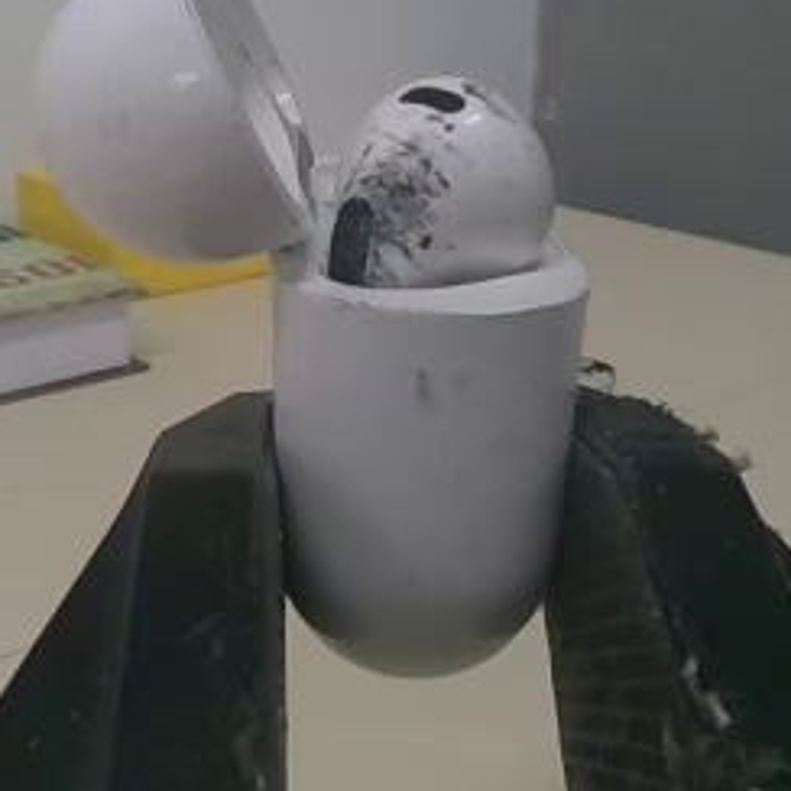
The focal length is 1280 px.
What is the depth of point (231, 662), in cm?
6.5
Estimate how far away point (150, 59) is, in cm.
7.4
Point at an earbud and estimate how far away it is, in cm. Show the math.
Position in the image: (445, 199)
Opposite edges: (338, 183), (552, 183)
Size in the image = 552 - 338 = 214 px
Physical size ≈ 1.3 cm
Depth = focal length × physical size / size in the image = 1280 × 1.3 / 214 = 7.8 cm
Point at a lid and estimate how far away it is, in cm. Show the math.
Position in the image: (170, 131)
Opposite edges: (54, 171), (279, 63)
Size in the image = √((279 - 54)² + (171 - 63)²) = 250 px
Physical size ≈ 1.5 cm
Depth = focal length × physical size / size in the image = 1280 × 1.5 / 250 = 7.7 cm
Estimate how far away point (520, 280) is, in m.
0.078
